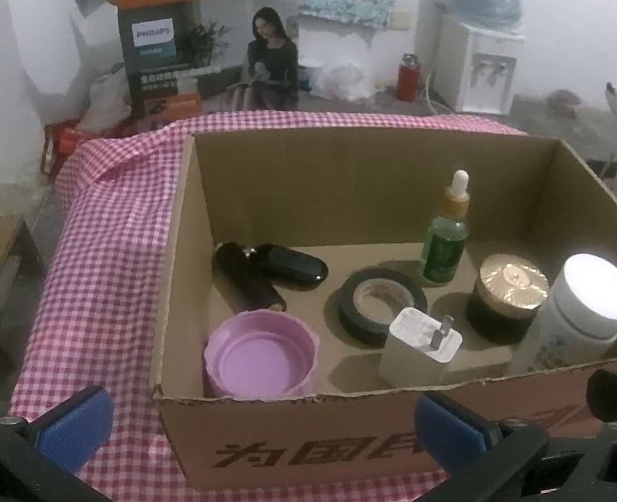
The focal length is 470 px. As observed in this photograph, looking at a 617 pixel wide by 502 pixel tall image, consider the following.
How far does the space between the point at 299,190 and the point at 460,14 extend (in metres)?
1.527

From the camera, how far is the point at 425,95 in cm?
167.9

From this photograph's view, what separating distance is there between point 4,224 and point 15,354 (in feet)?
0.880

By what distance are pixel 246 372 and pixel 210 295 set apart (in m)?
0.071

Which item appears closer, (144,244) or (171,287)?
(171,287)

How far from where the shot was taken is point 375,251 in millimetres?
384

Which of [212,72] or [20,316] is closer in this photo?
[20,316]

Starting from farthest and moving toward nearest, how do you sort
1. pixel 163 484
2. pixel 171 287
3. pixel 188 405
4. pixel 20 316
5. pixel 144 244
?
1. pixel 20 316
2. pixel 144 244
3. pixel 163 484
4. pixel 171 287
5. pixel 188 405

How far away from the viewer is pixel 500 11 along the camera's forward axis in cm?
141.1

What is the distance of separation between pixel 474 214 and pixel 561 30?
176.9 centimetres

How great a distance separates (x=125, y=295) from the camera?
338 mm

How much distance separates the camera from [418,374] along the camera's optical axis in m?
0.267

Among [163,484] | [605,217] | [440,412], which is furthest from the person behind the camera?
[605,217]

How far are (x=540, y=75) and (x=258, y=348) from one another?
76.63 inches

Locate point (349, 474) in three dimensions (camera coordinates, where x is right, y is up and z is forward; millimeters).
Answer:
(23, -116, 227)

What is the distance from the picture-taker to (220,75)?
3.511 feet

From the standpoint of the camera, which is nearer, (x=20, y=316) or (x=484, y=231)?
(x=484, y=231)

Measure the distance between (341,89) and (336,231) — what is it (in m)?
1.355

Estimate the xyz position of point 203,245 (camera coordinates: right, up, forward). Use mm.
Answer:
(-72, 4, 320)

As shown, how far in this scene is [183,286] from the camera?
0.774 ft

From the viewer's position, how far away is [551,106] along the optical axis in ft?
5.959

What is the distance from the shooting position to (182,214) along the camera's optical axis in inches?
9.81

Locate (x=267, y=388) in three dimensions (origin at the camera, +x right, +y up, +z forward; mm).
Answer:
(-25, -84, 282)
